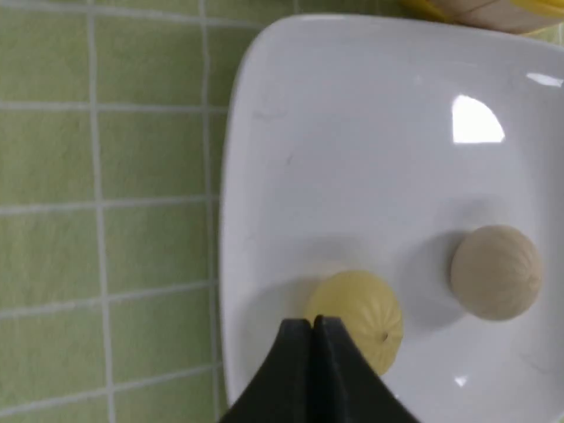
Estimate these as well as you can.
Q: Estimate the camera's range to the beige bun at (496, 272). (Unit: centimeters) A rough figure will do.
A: Around 28 centimeters.
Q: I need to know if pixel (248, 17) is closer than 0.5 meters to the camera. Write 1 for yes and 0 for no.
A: 1
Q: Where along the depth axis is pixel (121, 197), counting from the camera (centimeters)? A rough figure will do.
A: Around 23 centimeters.
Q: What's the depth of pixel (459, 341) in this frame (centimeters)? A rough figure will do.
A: 32 centimeters, roughly.
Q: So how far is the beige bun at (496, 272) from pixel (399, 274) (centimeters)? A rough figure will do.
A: Around 5 centimeters.
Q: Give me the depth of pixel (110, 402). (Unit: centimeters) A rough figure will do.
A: 24 centimeters, roughly.
